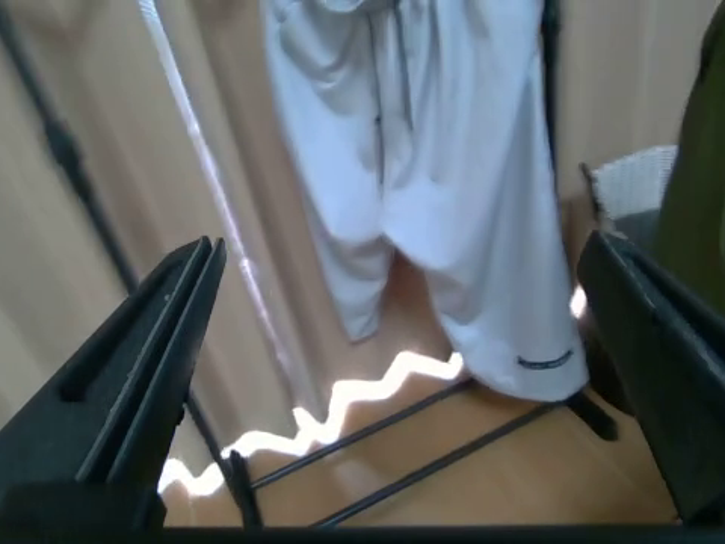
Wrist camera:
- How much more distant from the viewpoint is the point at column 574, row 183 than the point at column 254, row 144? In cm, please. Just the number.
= 29.1
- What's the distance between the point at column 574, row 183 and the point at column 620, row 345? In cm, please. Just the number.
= 107.6
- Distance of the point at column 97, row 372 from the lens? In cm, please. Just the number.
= 13.2
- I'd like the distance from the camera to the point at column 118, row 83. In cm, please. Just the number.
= 72.7
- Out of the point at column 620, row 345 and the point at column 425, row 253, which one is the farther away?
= point at column 425, row 253
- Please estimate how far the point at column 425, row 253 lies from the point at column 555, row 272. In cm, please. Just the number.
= 19.6
